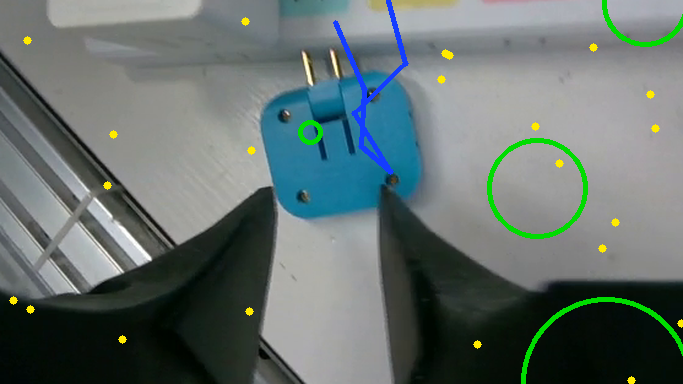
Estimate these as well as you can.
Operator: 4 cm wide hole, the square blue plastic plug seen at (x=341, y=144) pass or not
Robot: nope
